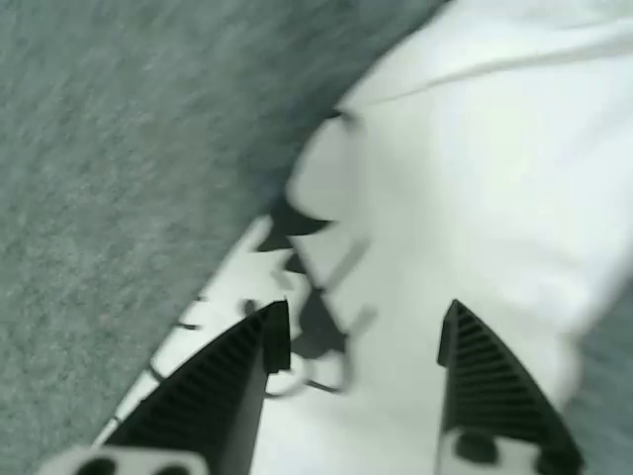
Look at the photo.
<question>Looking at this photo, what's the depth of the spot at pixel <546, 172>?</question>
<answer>0.174 meters.</answer>
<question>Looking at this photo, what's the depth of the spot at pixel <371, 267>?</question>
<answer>0.185 meters.</answer>
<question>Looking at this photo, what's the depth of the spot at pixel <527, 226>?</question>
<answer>0.175 meters.</answer>
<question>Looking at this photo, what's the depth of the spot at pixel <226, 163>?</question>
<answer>0.196 meters.</answer>
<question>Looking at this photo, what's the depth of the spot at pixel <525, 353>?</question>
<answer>0.175 meters.</answer>
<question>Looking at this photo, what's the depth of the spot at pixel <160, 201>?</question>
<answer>0.201 meters.</answer>
